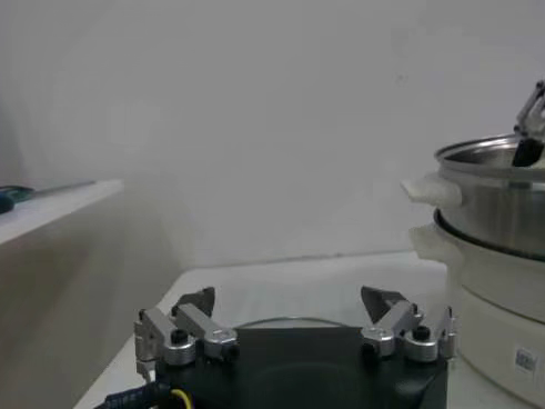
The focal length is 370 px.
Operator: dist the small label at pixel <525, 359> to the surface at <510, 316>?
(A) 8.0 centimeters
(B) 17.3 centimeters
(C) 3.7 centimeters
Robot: C
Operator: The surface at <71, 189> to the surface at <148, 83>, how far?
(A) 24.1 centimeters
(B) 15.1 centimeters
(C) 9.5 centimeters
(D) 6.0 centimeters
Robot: A
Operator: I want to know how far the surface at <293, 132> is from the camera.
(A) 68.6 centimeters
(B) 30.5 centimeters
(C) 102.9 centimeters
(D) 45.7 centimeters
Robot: A
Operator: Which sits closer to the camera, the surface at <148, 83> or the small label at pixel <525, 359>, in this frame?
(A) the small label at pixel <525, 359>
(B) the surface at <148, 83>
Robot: A
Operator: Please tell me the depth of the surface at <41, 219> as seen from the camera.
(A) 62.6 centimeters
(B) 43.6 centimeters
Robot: B
